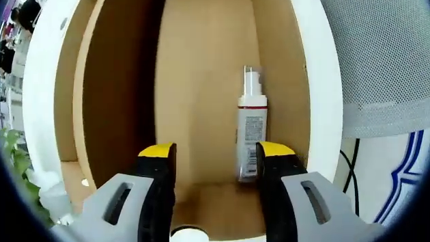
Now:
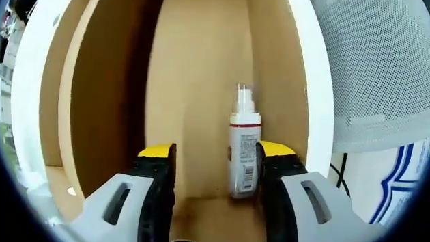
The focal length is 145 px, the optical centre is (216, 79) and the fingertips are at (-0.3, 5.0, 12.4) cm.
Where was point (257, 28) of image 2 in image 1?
[259, 13]
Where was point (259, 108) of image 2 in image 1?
[265, 90]
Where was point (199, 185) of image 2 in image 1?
[206, 170]
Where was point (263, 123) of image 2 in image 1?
[269, 105]
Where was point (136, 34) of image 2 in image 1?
[142, 28]
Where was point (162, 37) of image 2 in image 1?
[168, 29]
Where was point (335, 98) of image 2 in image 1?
[343, 85]
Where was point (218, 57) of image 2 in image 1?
[223, 43]
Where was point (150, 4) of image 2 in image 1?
out of view
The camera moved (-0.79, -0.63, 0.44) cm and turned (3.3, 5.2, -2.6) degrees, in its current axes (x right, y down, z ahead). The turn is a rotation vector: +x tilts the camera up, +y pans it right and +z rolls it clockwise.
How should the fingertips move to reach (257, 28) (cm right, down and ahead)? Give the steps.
Same point in image 1: (259, 13)
Lens distortion: too large to triangulate
Depth by eye ~ 15.4 cm
Right of the camera ~ 4.7 cm
Down from the camera ~ -5.9 cm
Offset = (right, down, depth) - fingertips = (4.7, -5.9, 15.4) - (-0.3, 5.0, 12.4) = (5.0, -10.9, 3.0) cm
Between the fingers? no
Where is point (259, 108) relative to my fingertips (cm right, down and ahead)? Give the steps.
Same point in image 1: (265, 90)
Lens distortion: small
Corrected for the turn = (265, 90) rotated by (-3.3, -5.2, 2.6) degrees = (250, 100)
Disparity in x = 250 - 259 = -9 px, too small to triangulate
Depth by eye ~ 14.5 cm
Right of the camera ~ 4.5 cm
Down from the camera ~ 3.0 cm
Offset = (right, down, depth) - fingertips = (4.5, 3.0, 14.5) - (-0.3, 5.0, 12.4) = (4.8, -2.0, 2.1) cm
Between the fingers? no
